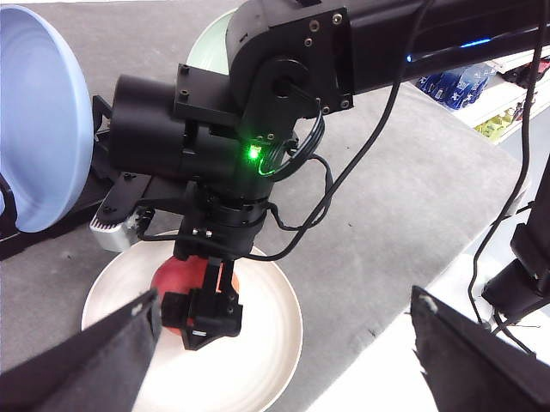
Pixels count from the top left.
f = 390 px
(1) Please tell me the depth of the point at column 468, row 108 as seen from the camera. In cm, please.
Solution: Looks like 194 cm.
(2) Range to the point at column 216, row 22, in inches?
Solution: Estimated at 22 in.
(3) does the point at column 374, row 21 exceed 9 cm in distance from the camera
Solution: Yes
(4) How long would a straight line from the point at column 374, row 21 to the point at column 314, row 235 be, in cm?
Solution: 35 cm or so.
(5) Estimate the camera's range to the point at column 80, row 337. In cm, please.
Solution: It's 9 cm away.
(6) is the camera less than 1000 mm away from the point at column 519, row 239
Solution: Yes
